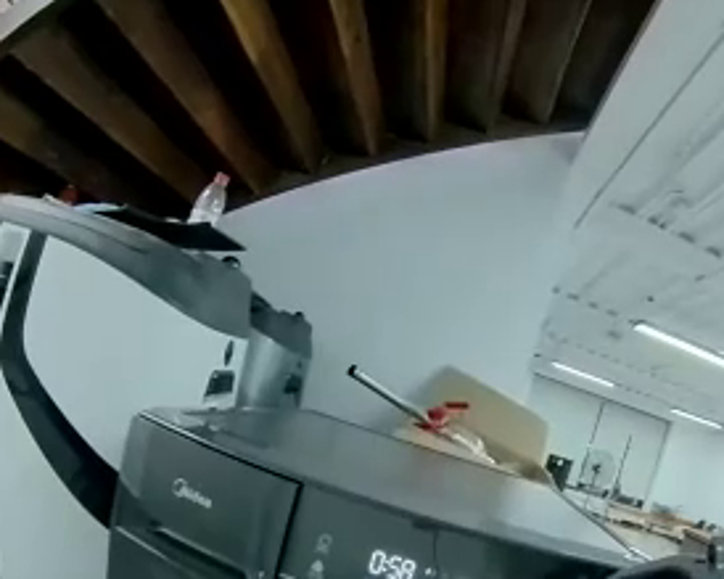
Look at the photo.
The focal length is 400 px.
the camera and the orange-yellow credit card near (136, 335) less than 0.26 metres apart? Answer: This image doesn't seem to have an orange-yellow credit card in it.
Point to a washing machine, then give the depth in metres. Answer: (212, 516), 0.34 metres
